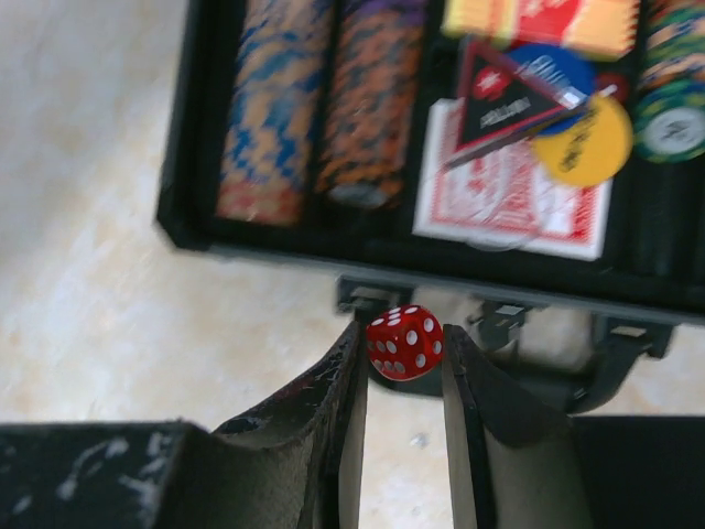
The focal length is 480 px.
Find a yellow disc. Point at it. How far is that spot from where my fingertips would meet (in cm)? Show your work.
Where the fingertips would meet: at (410, 333), depth ≈ 14.9 cm
Yellow disc: at (583, 154), depth ≈ 22.9 cm
Ahead = object depth - fingertip depth = 22.9 - 14.9 = 8.0 cm
Right of the fingertips ≈ 8.1 cm
Down from the fingertips ≈ -7.5 cm
Distance = √(ahead² + right² + down²) = √(8.0² + 8.1² + (-7.5)²) = 13.6 cm
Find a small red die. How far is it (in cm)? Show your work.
Location: (404, 331)
Opposite edges: (390, 311), (421, 374)
Apparent size = √((421 - 390)² + (374 - 311)²) = 70 px
Actual size ≈ 2.1 cm
Depth = focal length × actual size / apparent size = 480 × 2.1 / 70 = 14.4 cm
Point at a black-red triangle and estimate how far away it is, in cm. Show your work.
Location: (511, 104)
Opposite edges: (462, 102), (569, 115)
Apparent size = √((569 - 462)² + (115 - 102)²) = 108 px
Actual size ≈ 5.0 cm
Depth = focal length × actual size / apparent size = 480 × 5.0 / 108 = 22.2 cm
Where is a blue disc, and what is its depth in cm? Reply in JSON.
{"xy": [557, 65], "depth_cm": 22.8}
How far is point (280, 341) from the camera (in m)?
0.257
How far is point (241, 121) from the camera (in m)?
0.210
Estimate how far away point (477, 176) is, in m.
0.231
